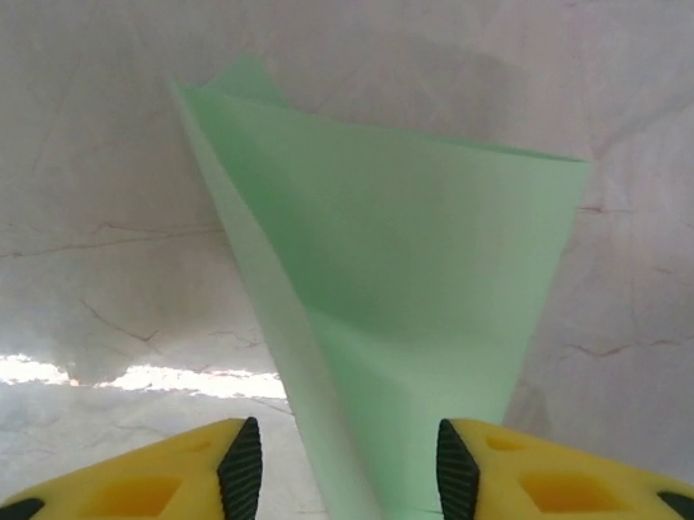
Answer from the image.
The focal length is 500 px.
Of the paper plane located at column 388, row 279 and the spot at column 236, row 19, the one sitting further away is the paper plane located at column 388, row 279.
